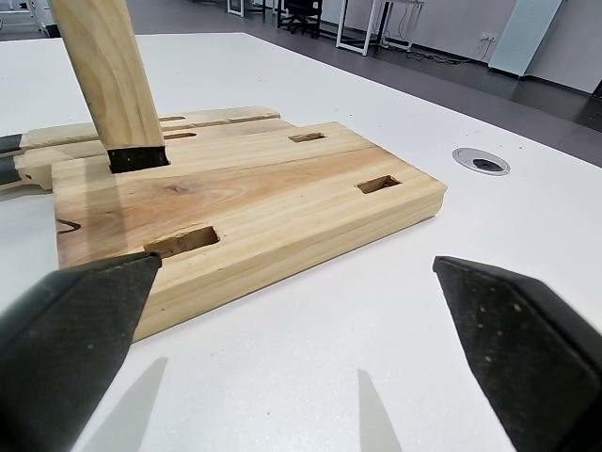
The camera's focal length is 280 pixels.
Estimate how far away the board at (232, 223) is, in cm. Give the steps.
True span ≈ 22.9 cm
Edge pixels: (60, 259), (439, 182)
Apparent span = sqrt((439 - 60)^2 + (259 - 182)^2) = 387 px
Distance = focal length * true span / apparent span = 280 * 22.9 / 387 = 16.6 cm
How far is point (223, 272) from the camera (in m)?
0.13
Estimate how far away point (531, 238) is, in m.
0.22
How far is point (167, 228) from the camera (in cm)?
14.5
